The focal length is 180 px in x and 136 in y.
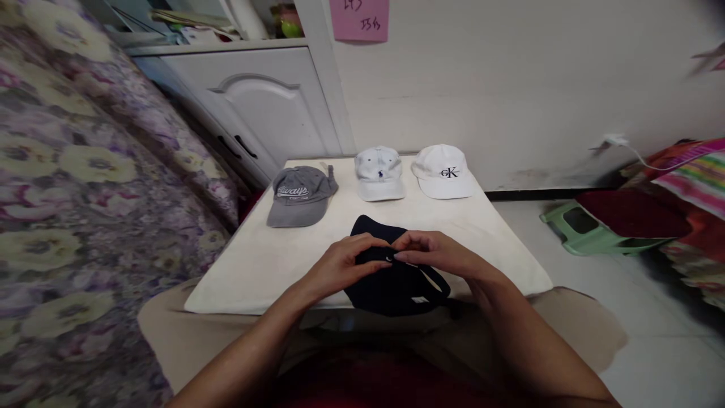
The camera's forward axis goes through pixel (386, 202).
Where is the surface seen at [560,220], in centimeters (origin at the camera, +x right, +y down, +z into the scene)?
(89.5, 12.4, 94.8)

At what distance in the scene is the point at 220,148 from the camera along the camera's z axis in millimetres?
775

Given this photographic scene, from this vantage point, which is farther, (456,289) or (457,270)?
(456,289)

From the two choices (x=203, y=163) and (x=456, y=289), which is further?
(x=203, y=163)

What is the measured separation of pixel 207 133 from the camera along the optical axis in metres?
0.717

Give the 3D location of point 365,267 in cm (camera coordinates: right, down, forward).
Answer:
(-2.8, 11.5, 24.6)

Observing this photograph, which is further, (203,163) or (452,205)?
(203,163)

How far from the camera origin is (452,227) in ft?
1.505

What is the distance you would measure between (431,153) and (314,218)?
420 mm

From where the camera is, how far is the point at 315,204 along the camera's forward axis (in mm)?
507

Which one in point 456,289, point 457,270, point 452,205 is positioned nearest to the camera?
point 457,270

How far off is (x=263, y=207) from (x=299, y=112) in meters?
0.457

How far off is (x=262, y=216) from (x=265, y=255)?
0.521 ft

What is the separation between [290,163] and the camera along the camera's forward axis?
71.3 centimetres

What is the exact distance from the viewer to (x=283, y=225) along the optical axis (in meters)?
0.455

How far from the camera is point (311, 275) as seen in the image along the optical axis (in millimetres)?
239

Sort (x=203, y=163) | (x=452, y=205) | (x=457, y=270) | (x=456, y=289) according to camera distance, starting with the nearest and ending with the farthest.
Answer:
1. (x=457, y=270)
2. (x=456, y=289)
3. (x=452, y=205)
4. (x=203, y=163)

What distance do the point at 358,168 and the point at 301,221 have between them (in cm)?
25.9

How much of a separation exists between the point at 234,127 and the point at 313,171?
48.2cm

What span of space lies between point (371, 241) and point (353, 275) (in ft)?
0.195

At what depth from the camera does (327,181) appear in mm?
543

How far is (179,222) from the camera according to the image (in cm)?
53.3

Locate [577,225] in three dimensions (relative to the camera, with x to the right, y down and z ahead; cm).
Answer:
(116.8, 19.0, 112.8)
